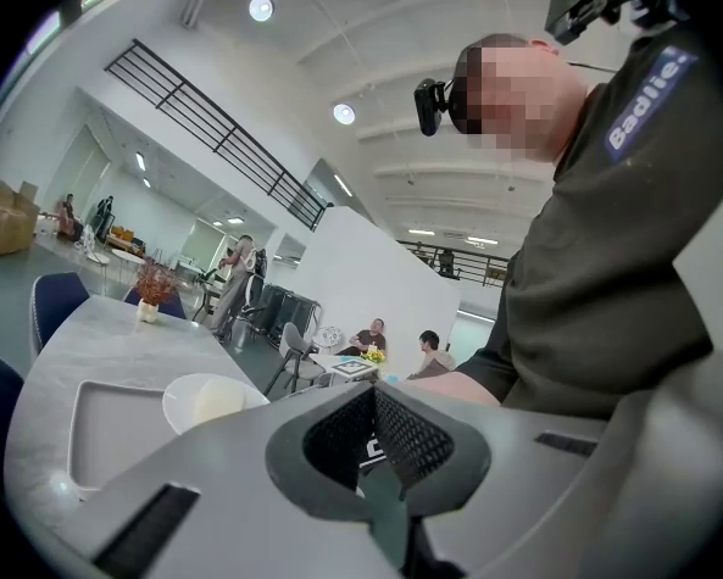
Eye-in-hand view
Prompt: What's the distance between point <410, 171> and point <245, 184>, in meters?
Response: 4.343 m

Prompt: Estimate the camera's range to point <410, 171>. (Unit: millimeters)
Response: 4755 mm

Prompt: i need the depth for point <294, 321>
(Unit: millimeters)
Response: 3051 mm

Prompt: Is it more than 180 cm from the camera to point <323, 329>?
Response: yes

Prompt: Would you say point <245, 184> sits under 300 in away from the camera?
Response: yes

